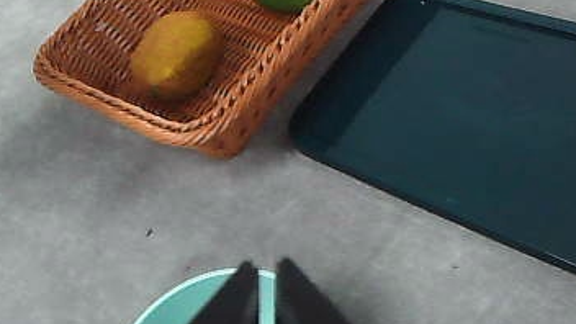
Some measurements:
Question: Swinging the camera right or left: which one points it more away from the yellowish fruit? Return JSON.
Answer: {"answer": "right"}

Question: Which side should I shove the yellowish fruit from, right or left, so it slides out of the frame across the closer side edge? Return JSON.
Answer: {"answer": "right"}

